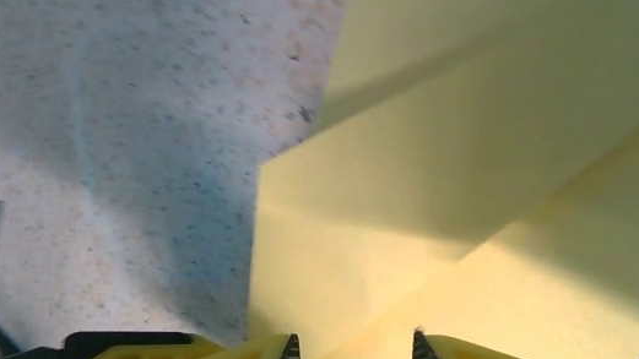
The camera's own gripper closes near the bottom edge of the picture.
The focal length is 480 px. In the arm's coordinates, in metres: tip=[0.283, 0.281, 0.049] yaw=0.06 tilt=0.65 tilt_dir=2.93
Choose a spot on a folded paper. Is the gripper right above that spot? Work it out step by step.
Folded paper: at (508, 200)
Spot straight below the gripper: (445, 279)
Offset right in the picture ≈ 0.015 m
Offset up in the picture ≈ 0.025 m
Picture right, in the arm's axes = (cos(yaw), sin(yaw)) = (cos(0.06), sin(0.06)) = (0.998, 0.060)
Picture up, in the arm's axes = (-sin(yaw), cos(yaw)) = (-0.060, 0.998)
Move = offset right * picture right + offset up * picture up = 0.015 * (0.998, 0.060) + 0.025 * (-0.060, 0.998) = (0.013, 0.026) m
New position = tip + move = (0.283, 0.281) + (0.013, 0.026) = (0.296, 0.307) m
Distance to move = sqrt(0.013^2 + 0.026^2) = 0.029 m
Lined up (within 0.02 m)? 0.029 >= 0.02, so no
